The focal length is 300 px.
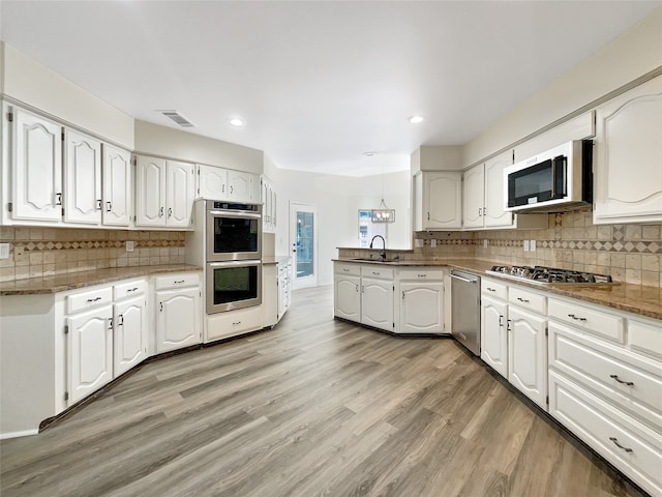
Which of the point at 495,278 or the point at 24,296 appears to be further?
the point at 495,278

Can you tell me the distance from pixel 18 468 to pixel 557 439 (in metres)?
3.05

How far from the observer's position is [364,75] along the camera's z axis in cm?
222

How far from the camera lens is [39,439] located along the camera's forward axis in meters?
1.82

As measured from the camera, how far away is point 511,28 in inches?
68.5

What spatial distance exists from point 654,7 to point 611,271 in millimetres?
1614

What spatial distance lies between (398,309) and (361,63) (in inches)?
103

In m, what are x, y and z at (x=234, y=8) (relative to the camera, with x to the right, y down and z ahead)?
(-0.53, -1.30, 1.61)

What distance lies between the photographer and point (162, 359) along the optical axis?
2996 mm

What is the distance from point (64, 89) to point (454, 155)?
3996 mm

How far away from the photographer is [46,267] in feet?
8.30

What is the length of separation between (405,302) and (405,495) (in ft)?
7.46

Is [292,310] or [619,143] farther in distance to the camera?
[292,310]

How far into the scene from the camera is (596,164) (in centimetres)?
197

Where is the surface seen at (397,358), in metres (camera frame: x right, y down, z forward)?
(0.67, 1.11, 2.99)

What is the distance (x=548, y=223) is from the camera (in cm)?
280

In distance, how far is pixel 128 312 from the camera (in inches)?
102

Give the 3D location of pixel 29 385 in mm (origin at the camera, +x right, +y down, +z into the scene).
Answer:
(-1930, 877, 1893)

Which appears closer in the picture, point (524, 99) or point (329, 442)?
point (329, 442)

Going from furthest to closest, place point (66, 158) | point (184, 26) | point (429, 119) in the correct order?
1. point (429, 119)
2. point (66, 158)
3. point (184, 26)

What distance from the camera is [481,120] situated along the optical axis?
10.1ft

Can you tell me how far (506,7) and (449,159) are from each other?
2366mm

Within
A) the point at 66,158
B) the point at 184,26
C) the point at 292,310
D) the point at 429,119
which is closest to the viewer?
the point at 184,26
